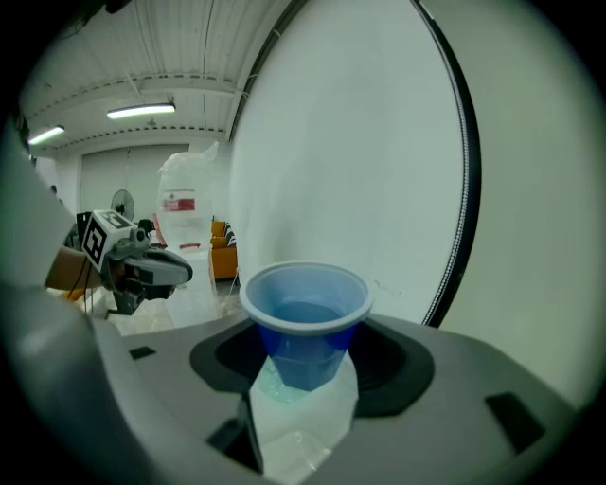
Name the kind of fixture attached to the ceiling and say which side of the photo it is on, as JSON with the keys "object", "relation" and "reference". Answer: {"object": "lit tube lights", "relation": "on", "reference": "the ceiling at the left side of the photo"}
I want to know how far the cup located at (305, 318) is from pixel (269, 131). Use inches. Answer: roughly 29.9 inches
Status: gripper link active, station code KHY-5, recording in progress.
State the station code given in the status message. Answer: The station code is KHY-5.
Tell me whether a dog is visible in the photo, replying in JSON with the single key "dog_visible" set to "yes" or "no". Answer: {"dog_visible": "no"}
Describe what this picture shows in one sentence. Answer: A fisheye view from a gripper shows a blue plastic cup close to its grey jaws, with a white panel behind it and another device bearing black-and-white markers on the left in a bright room.
